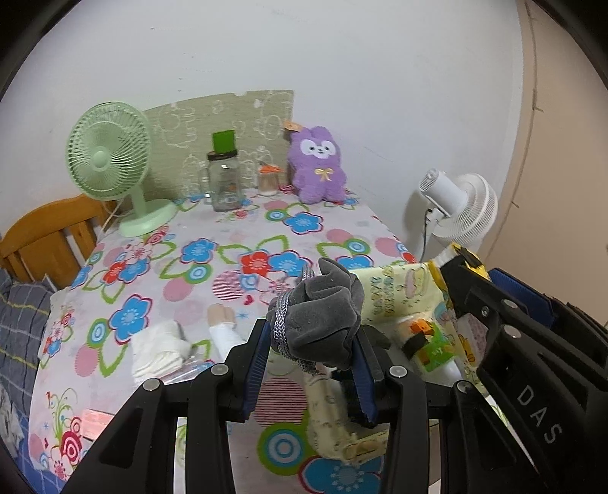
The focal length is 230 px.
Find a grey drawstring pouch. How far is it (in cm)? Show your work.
Location: (323, 306)
Opposite edges: (287, 302), (360, 320)
Size in pixels = sqrt((360 - 287)**2 + (320 - 302)**2) = 75 px
Real size ~ 3.8 cm
Depth = focal length * real size / size in pixels = 230 * 3.8 / 75 = 11.7 cm
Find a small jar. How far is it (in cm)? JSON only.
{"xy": [269, 172], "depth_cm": 52.4}
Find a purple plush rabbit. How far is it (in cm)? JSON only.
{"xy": [313, 155], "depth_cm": 52.6}
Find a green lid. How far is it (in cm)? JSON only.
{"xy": [222, 139], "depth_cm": 42.7}
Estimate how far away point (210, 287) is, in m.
0.333
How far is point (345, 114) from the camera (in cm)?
56.5
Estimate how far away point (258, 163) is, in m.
0.606
